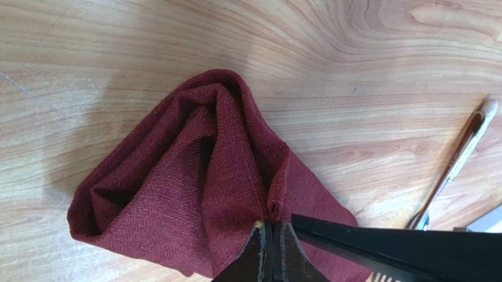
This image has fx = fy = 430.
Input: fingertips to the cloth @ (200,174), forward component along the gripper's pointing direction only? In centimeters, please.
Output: 3.2cm
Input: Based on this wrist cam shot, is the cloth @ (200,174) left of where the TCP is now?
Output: yes
